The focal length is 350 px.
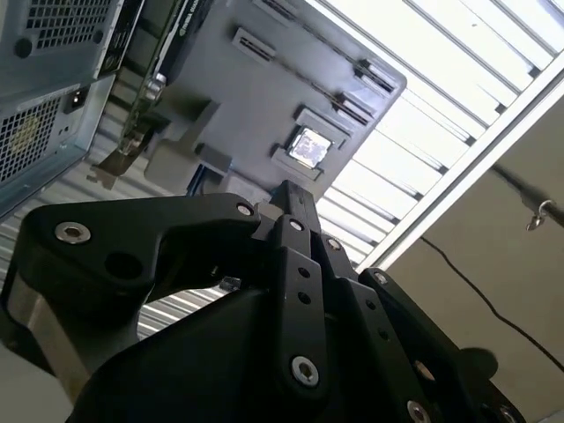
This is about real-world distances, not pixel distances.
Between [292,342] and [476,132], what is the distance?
1.207 ft

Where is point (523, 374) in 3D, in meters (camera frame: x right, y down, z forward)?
(1.265, 0.851, 1.798)

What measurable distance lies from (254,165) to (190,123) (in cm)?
7.6

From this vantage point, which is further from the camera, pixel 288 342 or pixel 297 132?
pixel 297 132

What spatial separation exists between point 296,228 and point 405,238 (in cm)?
33.7

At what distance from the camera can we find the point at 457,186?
1.271ft

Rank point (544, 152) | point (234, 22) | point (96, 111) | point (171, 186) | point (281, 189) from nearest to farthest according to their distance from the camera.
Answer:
point (281, 189) < point (171, 186) < point (234, 22) < point (96, 111) < point (544, 152)

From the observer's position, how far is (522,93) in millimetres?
335

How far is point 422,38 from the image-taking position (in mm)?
312

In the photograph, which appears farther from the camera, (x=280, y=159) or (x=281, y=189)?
(x=280, y=159)

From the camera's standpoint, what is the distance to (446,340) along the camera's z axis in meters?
0.10

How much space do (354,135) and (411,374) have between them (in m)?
0.30

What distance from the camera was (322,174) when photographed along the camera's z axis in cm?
36.5

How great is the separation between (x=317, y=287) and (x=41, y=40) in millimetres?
207

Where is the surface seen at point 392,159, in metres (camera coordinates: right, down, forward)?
(0.120, -0.056, 0.374)

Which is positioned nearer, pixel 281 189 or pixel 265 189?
pixel 281 189

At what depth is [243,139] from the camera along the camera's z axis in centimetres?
35.6

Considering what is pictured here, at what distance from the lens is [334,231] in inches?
16.67

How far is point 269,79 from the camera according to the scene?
12.76 inches

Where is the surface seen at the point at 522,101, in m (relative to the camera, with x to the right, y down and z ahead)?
(0.236, -0.107, 0.338)

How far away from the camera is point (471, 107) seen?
0.34 meters

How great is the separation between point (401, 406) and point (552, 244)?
1.36 meters

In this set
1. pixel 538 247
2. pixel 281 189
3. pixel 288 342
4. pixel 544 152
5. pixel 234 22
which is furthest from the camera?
pixel 538 247
